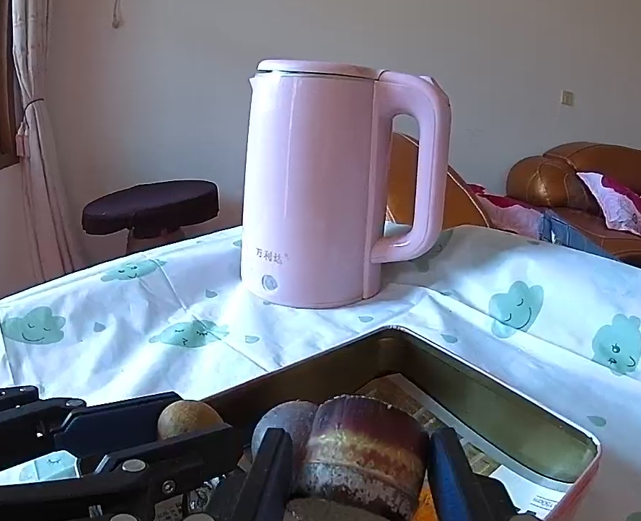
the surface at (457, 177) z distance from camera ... 116 centimeters
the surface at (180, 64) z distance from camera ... 198 centimeters
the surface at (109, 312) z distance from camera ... 37 centimeters
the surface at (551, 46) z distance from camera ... 217 centimeters
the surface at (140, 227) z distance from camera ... 169 centimeters
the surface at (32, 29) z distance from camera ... 143 centimeters
